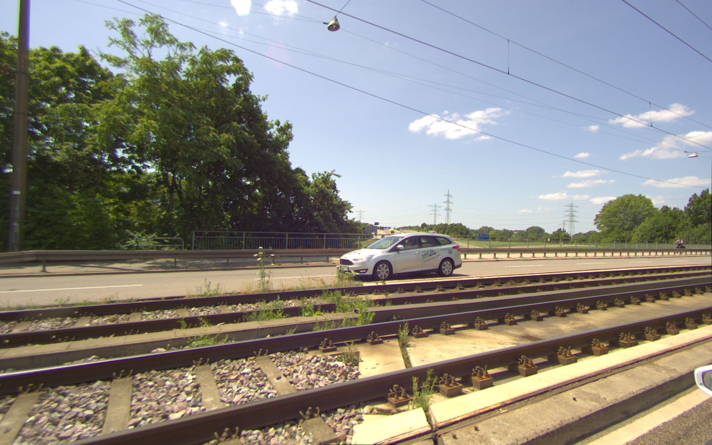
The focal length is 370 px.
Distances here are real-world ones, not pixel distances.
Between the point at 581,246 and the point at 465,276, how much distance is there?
22933 millimetres

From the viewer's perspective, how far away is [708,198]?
66635 mm

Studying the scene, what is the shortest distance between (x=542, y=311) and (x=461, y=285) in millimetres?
2964

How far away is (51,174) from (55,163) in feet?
1.98

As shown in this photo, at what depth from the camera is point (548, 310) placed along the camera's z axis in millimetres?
6792

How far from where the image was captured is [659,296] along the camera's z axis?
8770 millimetres

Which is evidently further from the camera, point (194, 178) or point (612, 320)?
point (194, 178)

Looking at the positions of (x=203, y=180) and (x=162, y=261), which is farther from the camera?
(x=203, y=180)

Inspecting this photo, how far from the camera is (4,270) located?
1217 centimetres

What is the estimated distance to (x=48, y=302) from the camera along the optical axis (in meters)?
7.33

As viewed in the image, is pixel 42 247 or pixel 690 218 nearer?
pixel 42 247

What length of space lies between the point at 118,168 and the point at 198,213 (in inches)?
339

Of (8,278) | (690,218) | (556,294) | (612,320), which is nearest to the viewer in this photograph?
(612,320)

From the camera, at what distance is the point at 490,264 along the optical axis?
16.9 meters

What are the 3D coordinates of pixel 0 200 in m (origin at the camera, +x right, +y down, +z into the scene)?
(-14.76, -0.96, 15.06)

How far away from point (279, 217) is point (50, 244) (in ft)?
38.5

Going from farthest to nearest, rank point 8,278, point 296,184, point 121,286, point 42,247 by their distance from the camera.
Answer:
point 296,184, point 42,247, point 8,278, point 121,286

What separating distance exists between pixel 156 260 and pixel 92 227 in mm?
3351

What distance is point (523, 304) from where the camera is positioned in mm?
6454

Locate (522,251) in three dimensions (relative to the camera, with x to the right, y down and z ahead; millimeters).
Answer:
(12531, 1924, 27969)

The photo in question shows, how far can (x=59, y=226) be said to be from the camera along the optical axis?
1520cm

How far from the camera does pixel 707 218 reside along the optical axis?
64686 millimetres

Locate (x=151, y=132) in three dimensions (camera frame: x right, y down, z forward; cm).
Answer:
(-870, -374, 1535)
